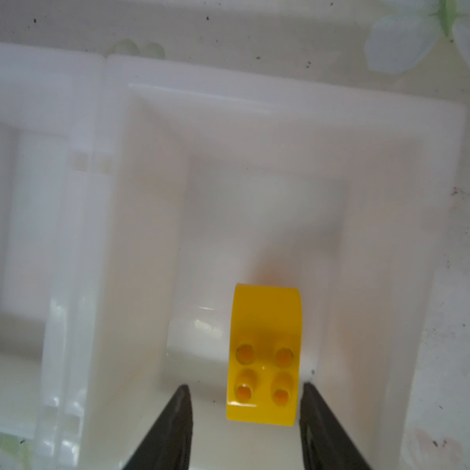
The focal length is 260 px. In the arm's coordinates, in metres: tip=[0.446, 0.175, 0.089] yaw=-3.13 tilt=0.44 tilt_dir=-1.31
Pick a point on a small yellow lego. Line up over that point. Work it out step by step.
Small yellow lego: pixel (264, 353)
Spot straight below the gripper: (248, 371)
Gap right in the picture ~ 0.006 m
Gap up in the picture ~ 0.006 m
Picture right, in the arm's axes = (cos(yaw), sin(yaw)) = (cos(-3.13), sin(-3.13)) = (-1.000, -0.012)
Picture up, in the arm's axes = (-sin(yaw), cos(yaw)) = (0.012, -1.000)
Move = gap right * picture right + gap up * picture up = 0.006 * (-1.000, -0.012) + 0.006 * (0.012, -1.000) = (-0.006, -0.006) m
Target = tip + move = (0.446, 0.175) + (-0.006, -0.006) = (0.440, 0.169) m
Distance to move = sqrt((-0.006)**2 + (-0.006)**2) = 0.008 m
Lined up already (within 0.02 m)? 0.008 < 0.02, so yes
